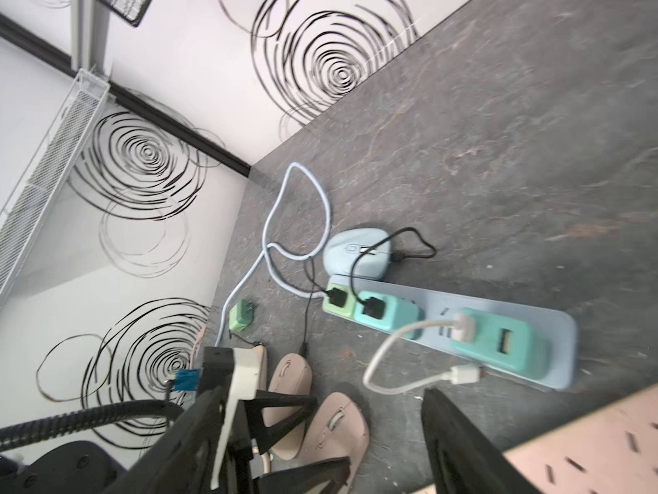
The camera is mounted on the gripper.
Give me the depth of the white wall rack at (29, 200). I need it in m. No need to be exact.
Estimated at 0.51 metres.
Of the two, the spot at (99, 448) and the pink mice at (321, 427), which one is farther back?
The pink mice at (321, 427), I'd say.
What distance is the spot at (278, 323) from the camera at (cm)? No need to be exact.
It's 45 centimetres away.
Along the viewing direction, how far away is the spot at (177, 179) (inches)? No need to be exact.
29 inches from the camera.
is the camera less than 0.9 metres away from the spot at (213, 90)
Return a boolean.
true
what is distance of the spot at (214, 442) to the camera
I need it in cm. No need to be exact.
Somewhere near 9 centimetres.
